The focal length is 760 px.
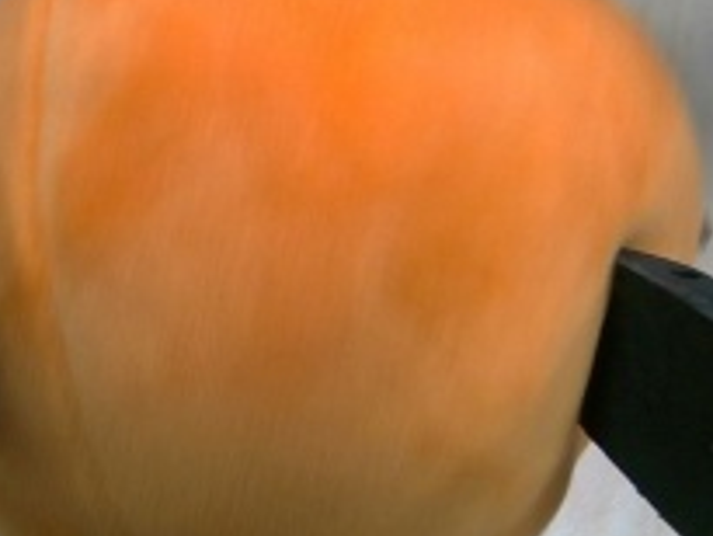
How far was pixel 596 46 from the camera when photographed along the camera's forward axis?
0.298 feet

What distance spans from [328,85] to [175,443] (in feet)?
0.125

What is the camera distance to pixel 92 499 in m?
0.076

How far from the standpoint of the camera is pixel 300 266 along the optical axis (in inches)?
3.10

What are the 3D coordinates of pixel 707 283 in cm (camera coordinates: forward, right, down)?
(9.0, 3.7, 0.1)

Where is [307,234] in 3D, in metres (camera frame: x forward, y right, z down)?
(0.084, -0.006, -0.004)

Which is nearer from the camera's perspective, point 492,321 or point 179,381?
point 179,381

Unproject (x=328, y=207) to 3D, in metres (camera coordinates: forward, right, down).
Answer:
(0.085, -0.003, -0.007)

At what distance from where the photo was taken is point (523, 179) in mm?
81

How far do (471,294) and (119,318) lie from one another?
0.040 meters

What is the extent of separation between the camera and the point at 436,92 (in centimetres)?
7.7

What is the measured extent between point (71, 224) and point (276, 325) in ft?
0.075

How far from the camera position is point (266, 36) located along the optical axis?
0.245ft

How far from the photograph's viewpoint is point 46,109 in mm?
73

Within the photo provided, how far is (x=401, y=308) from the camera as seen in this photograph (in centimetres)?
8.7

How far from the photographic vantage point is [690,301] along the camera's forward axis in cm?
8.5

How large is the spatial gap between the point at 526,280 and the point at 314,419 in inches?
1.08

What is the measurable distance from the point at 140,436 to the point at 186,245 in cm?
2.0

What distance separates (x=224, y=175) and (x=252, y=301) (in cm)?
1.3
